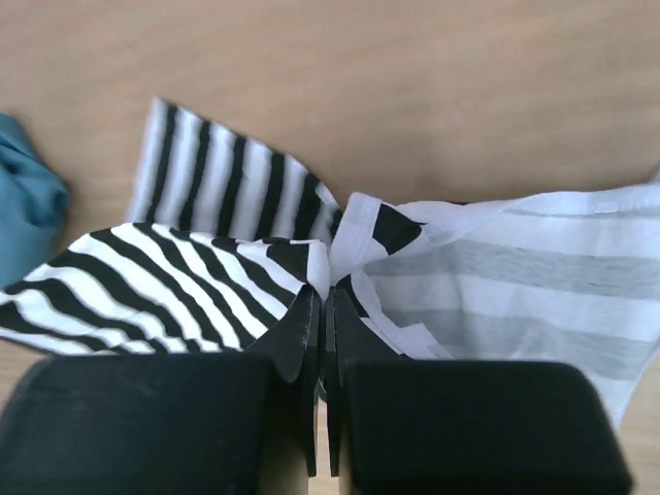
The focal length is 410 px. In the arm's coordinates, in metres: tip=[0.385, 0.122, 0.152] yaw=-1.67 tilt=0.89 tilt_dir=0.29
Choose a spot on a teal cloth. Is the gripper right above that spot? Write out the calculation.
Teal cloth: at (33, 193)
Spot straight below the gripper: (408, 262)
Error right in the image ~ -0.366 m
Error up in the image ~ 0.051 m
Image right, in the arm's axes = (cos(yaw), sin(yaw)) = (cos(-1.67), sin(-1.67)) = (-0.099, -0.995)
Image up, in the arm's axes = (-sin(yaw), cos(yaw)) = (0.995, -0.099)
Move = error right * image right + error up * image up = -0.366 * (-0.099, -0.995) + 0.051 * (0.995, -0.099) = (0.087, 0.359) m
Target = tip + move = (0.385, 0.122) + (0.087, 0.359) = (0.472, 0.481) m
Distance to move = sqrt(0.087**2 + 0.359**2) = 0.369 m
Lined up (within 0.02 m)? 0.369 >= 0.02, so no
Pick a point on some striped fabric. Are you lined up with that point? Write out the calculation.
Striped fabric: at (543, 277)
Spot straight below the gripper: (408, 262)
Error right in the image ~ 0.079 m
Error up in the image ~ -0.005 m
Image right, in the arm's axes = (cos(yaw), sin(yaw)) = (cos(-1.67), sin(-1.67)) = (-0.099, -0.995)
Image up, in the arm's axes = (-sin(yaw), cos(yaw)) = (0.995, -0.099)
Move = error right * image right + error up * image up = 0.079 * (-0.099, -0.995) + (-0.005) * (0.995, -0.099) = (-0.013, -0.078) m
Target = tip + move = (0.385, 0.122) + (-0.013, -0.078) = (0.372, 0.044) m
Distance to move = sqrt((-0.013)**2 + (-0.078)**2) = 0.079 m
Lined up (within 0.02 m)? 0.079 >= 0.02, so no
